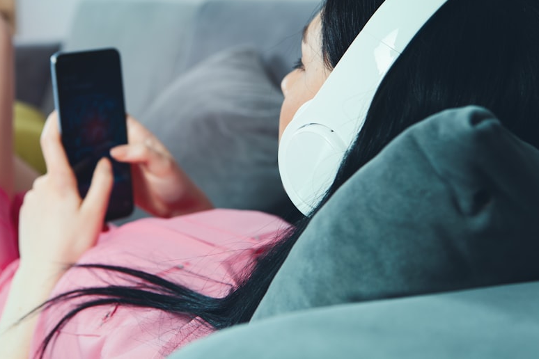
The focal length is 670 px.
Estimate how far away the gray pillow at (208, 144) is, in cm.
122.3
